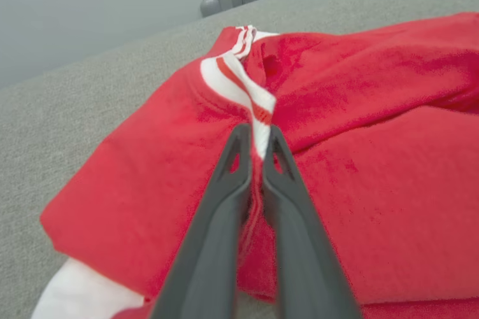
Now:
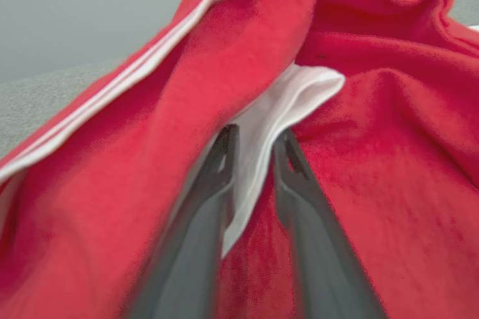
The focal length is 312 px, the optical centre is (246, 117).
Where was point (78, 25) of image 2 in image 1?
[88, 34]
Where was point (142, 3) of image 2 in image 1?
[136, 10]
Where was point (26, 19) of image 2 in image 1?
[49, 35]
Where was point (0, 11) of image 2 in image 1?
[29, 32]
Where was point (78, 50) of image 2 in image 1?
[91, 55]
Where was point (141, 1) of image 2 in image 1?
[135, 8]
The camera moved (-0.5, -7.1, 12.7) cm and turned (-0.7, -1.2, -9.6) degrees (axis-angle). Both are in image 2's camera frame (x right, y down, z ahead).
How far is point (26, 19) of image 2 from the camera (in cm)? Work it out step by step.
Same point in image 1: (49, 35)
Lens distortion: too large to triangulate
Estimated depth ≈ 41.7 cm
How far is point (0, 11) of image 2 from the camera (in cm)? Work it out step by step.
Same point in image 1: (29, 32)
Lens distortion: too large to triangulate
Estimated depth ≈ 39.9 cm
